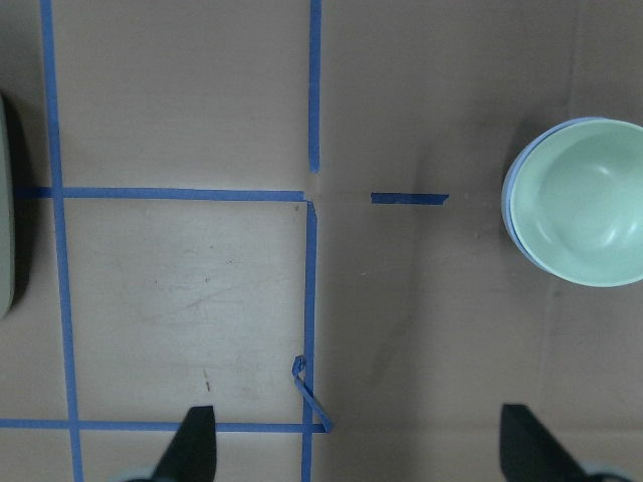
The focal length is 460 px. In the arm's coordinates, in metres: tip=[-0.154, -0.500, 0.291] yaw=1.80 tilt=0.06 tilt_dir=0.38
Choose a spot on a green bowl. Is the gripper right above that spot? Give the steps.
Green bowl: at (588, 211)
Going straight down, the gripper lands at: (334, 253)
Offset right in the image ≈ 0.240 m
Offset up in the image ≈ 0.038 m
Image right, in the arm's axes = (cos(yaw), sin(yaw)) = (cos(1.80), sin(1.80)) = (-0.227, 0.974)
Image up, in the arm's axes = (-sin(yaw), cos(yaw)) = (-0.974, -0.227)
Move = offset right * image right + offset up * image up = 0.240 * (-0.227, 0.974) + 0.038 * (-0.974, -0.227) = (-0.091, 0.225) m
Goal = tip + move = (-0.154, -0.500) + (-0.091, 0.225) = (-0.245, -0.275) m
Distance to move = sqrt((-0.091)^2 + 0.225^2) = 0.243 m
Lined up (within 0.02 m)? 0.243 >= 0.02, so no
